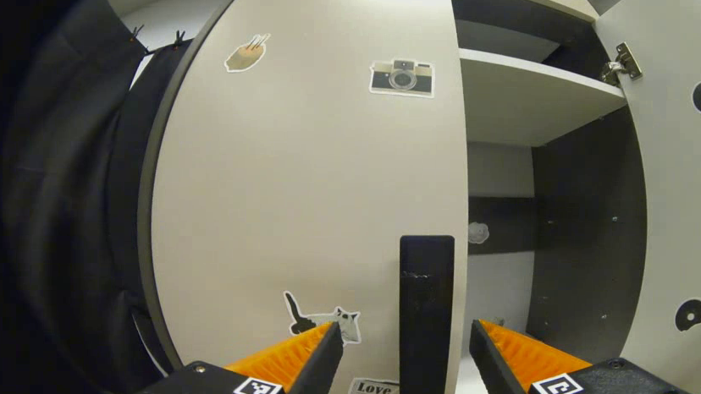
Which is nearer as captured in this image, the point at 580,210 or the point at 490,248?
the point at 580,210

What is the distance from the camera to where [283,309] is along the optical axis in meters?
0.173

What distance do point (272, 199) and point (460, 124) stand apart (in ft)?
0.474

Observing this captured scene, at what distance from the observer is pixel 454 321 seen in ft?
0.525

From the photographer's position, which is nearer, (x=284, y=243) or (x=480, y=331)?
(x=480, y=331)

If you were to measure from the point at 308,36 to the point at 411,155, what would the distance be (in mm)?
151

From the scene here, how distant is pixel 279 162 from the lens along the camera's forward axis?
18.3 centimetres

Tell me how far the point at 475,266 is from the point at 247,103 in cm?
46.2

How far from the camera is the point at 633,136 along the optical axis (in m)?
0.180

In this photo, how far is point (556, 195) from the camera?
36.7 centimetres

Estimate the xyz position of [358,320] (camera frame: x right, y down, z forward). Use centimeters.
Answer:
(0.2, 9.6, 16.9)

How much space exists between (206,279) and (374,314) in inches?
5.05

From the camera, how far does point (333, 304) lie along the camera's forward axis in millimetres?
171

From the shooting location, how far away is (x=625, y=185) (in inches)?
8.03

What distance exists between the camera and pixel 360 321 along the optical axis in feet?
0.554

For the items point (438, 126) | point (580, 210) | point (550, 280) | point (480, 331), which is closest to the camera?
point (480, 331)

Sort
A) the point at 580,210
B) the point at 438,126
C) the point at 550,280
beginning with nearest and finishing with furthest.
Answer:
1. the point at 438,126
2. the point at 580,210
3. the point at 550,280

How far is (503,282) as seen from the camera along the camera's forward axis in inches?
17.28

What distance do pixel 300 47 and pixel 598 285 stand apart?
486mm

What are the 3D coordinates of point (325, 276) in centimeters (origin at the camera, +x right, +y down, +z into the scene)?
(-1.8, 5.9, 17.3)

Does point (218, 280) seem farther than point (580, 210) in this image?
No

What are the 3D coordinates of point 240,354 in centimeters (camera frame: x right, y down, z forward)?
(-9.7, 14.2, 17.2)

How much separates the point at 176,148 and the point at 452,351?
0.279m
